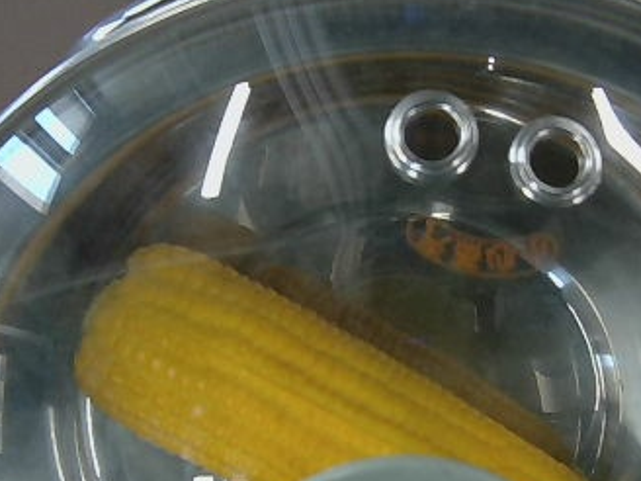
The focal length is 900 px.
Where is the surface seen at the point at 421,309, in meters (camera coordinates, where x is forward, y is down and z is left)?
(0.244, 0.019, -0.027)

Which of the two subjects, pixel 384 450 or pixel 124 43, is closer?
pixel 124 43

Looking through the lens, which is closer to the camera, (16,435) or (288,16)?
(288,16)

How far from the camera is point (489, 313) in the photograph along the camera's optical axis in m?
0.243

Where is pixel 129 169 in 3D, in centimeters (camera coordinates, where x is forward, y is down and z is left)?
(19.5, -1.5, 4.0)

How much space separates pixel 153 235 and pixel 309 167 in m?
0.045

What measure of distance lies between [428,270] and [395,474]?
0.319ft

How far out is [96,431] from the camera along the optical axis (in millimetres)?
258

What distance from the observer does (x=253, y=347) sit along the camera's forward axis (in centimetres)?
23.1

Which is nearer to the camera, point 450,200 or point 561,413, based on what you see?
point 450,200

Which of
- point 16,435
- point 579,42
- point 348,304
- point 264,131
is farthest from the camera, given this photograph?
point 348,304

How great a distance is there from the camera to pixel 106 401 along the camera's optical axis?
0.773 ft

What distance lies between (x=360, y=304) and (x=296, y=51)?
7.9 centimetres

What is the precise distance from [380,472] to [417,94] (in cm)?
8.1

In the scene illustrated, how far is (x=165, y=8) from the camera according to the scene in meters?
0.178

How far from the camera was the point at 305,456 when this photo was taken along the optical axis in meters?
0.231

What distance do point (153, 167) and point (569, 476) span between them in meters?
0.140

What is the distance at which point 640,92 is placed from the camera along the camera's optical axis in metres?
0.171

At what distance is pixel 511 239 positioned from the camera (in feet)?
0.761

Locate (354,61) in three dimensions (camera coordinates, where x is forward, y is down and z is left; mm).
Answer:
(185, -36, -7)

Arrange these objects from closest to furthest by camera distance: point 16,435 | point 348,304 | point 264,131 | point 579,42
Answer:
point 579,42 < point 264,131 < point 16,435 < point 348,304

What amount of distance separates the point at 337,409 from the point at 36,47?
167mm

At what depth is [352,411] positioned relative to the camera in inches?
9.13
